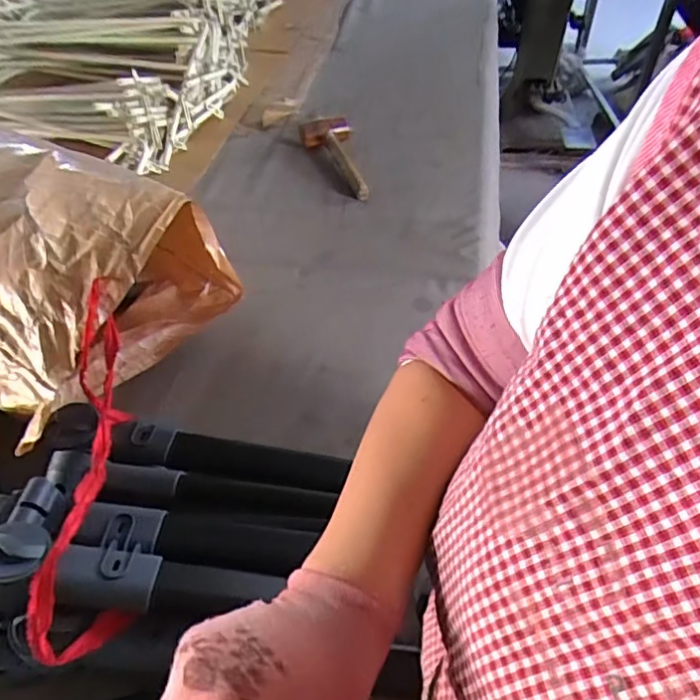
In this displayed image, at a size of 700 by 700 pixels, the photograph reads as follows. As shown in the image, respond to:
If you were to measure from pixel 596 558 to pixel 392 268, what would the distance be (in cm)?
78.3

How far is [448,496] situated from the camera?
307 millimetres

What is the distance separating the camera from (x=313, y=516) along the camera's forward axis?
64.6 cm

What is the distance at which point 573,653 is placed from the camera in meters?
0.210

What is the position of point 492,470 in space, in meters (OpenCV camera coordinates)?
(0.065, 0.055, 0.261)

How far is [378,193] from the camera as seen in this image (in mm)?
1182

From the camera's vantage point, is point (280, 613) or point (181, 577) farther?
point (181, 577)

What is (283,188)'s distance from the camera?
1097 mm

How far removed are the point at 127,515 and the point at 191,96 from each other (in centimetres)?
101.0

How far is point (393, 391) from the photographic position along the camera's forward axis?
0.380 meters

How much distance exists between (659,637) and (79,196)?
77.0cm

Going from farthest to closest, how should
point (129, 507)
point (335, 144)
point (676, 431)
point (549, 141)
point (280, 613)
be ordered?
1. point (549, 141)
2. point (335, 144)
3. point (129, 507)
4. point (280, 613)
5. point (676, 431)

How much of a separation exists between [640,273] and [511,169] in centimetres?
248.5

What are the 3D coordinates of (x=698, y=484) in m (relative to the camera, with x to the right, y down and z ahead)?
(0.113, 0.044, 0.187)

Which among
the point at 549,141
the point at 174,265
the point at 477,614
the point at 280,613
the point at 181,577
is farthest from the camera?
the point at 549,141

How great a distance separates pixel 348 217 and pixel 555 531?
900mm

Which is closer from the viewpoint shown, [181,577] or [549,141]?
[181,577]

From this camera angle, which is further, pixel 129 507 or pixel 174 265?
pixel 174 265

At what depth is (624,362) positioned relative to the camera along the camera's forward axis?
8.53 inches

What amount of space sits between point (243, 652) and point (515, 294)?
22.2cm

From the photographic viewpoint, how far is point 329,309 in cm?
89.6

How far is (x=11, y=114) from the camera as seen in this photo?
131.0 centimetres

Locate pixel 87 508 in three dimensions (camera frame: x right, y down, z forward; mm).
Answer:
(-270, 163, 593)
